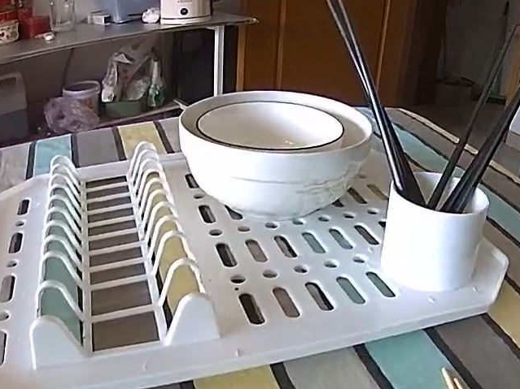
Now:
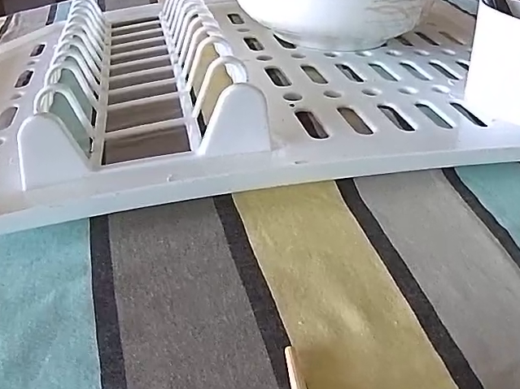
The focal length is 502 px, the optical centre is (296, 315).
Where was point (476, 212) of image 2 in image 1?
[377, 381]
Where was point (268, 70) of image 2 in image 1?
[219, 247]
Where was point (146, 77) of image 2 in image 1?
[119, 254]
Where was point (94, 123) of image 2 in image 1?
[82, 305]
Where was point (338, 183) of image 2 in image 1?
[271, 367]
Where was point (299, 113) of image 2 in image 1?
[242, 296]
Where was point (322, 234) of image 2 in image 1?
out of view
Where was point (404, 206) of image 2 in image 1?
[321, 381]
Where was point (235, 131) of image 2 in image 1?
[192, 328]
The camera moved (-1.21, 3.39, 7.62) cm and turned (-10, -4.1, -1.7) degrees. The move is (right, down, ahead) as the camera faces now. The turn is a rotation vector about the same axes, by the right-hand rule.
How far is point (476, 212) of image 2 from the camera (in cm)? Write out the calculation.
Same point in image 1: (377, 381)
Lens distortion: too large to triangulate
Depth ≈ 20.3 cm
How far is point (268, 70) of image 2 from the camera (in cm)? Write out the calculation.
Same point in image 1: (219, 247)
Lens distortion: too large to triangulate
Depth ≈ 28.1 cm
